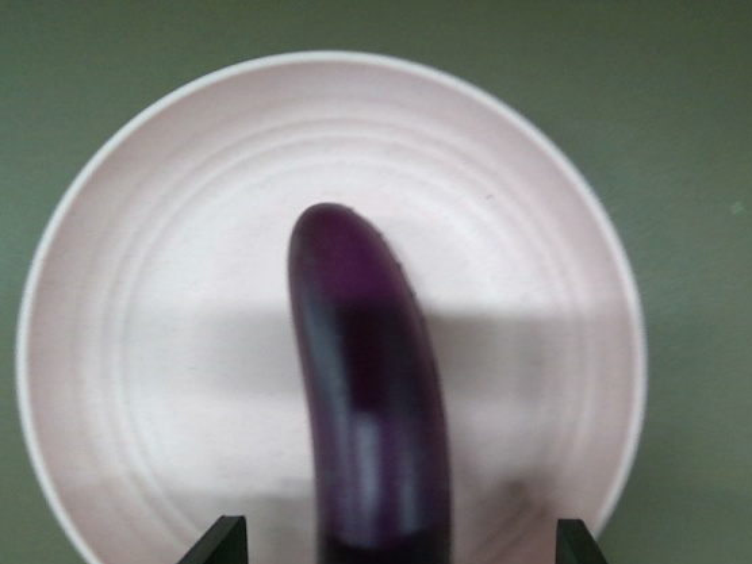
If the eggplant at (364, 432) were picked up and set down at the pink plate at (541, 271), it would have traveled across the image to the right.
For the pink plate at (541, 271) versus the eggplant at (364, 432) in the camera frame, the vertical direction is up.
